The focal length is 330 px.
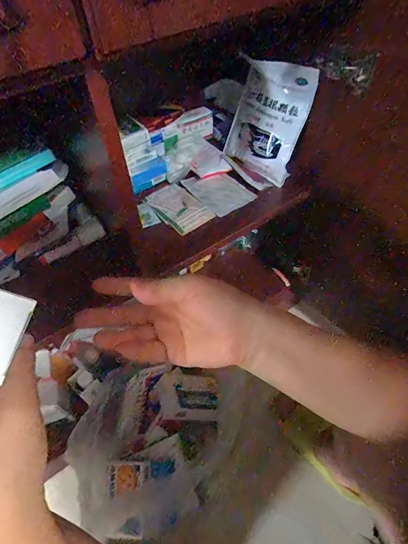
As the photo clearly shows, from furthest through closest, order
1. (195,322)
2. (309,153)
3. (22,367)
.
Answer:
(309,153), (195,322), (22,367)

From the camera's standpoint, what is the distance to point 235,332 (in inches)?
10.19

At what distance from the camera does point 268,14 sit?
20.97 inches

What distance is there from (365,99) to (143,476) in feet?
2.531

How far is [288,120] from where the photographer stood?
646mm

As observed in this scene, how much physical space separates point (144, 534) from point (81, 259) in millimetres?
502

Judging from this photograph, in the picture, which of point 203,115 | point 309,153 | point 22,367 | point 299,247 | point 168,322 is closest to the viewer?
point 22,367

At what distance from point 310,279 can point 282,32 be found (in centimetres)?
42.1

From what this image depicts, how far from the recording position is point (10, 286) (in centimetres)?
56.1

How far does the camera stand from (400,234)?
1.683 ft

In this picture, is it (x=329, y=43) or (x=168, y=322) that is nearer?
(x=168, y=322)

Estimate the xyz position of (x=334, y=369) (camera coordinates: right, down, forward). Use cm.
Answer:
(11.3, 8.4, 28.9)

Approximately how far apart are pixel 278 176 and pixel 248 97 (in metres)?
0.171

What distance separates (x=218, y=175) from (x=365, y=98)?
0.294m

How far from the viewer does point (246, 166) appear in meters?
0.730

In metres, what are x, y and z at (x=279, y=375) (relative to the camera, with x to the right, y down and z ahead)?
(0.064, 0.088, 0.281)

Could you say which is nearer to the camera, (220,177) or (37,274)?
(37,274)

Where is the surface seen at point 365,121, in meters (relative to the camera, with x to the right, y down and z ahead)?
(0.272, -0.253, 0.558)

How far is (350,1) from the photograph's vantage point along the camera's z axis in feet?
1.184

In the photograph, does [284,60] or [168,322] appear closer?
[168,322]

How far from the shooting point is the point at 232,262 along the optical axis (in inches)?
24.87

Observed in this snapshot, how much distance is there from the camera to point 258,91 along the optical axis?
65.9 centimetres

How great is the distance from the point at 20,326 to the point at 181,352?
5.02 inches
